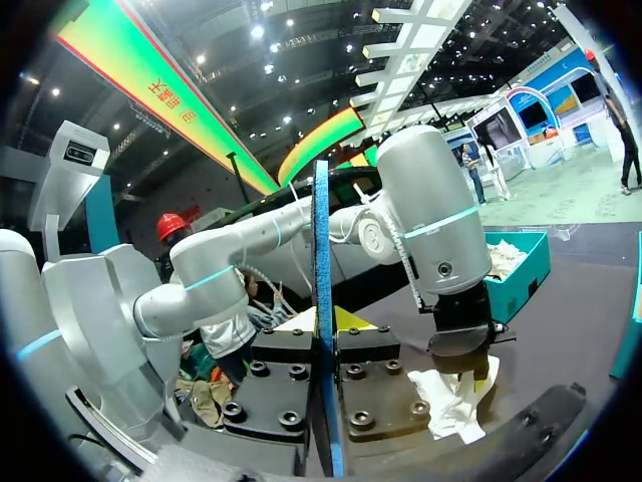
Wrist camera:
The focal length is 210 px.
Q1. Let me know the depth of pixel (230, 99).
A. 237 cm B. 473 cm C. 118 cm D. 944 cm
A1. B

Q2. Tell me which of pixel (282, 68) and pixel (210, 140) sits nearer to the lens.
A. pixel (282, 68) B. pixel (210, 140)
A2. A

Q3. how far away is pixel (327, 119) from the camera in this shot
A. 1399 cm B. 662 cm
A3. B

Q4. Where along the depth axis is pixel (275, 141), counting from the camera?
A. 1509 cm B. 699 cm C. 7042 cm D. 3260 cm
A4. B

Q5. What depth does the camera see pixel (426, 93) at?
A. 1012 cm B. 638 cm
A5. B

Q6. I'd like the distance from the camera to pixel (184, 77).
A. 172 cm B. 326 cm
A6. B

